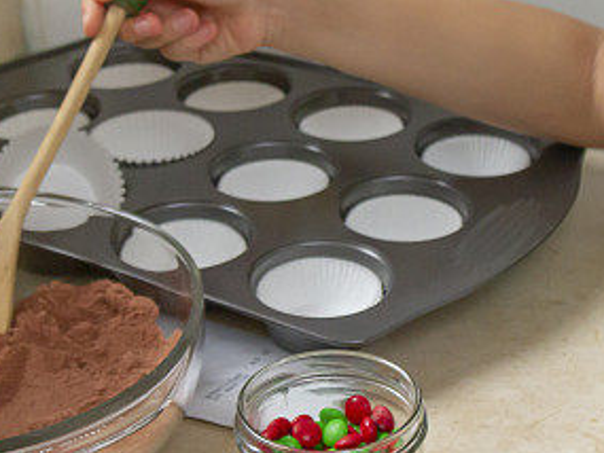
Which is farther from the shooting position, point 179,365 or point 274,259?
point 274,259

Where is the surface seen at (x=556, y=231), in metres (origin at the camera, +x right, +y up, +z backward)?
(0.18, 0.00, -1.13)

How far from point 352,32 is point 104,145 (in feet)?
0.78

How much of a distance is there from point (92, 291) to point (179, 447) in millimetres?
122

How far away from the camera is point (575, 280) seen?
43.0 inches

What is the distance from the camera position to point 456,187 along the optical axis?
3.76 ft

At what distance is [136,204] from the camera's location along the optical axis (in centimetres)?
115

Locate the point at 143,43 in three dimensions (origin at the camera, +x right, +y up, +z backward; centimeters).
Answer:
(-11, 13, -113)

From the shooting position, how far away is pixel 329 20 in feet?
3.65

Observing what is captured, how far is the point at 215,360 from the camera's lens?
3.40 ft

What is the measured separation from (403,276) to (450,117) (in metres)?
0.22

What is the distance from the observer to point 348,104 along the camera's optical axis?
1.28 m

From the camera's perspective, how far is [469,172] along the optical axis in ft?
3.90

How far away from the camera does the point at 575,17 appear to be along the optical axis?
1.24 meters

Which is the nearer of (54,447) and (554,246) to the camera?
(54,447)

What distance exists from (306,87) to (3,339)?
1.29 ft

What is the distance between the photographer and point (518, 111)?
3.67ft

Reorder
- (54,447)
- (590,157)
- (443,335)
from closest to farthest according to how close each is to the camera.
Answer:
1. (54,447)
2. (443,335)
3. (590,157)

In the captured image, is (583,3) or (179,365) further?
(583,3)

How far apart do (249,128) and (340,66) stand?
13 cm

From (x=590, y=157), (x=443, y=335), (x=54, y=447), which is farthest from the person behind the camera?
(x=590, y=157)

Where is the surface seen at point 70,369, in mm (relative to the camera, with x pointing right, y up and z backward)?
(-135, -83, -965)

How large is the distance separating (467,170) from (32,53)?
411mm
